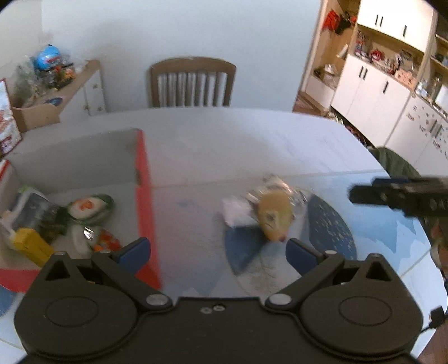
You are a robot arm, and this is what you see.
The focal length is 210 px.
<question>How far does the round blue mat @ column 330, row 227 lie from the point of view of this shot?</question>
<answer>32.5 cm</answer>
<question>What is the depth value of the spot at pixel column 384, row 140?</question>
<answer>153.8 cm</answer>
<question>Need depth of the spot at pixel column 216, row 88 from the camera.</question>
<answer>101.2 cm</answer>
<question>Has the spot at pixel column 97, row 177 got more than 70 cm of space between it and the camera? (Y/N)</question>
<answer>N</answer>
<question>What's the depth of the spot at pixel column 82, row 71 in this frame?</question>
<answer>72.0 cm</answer>
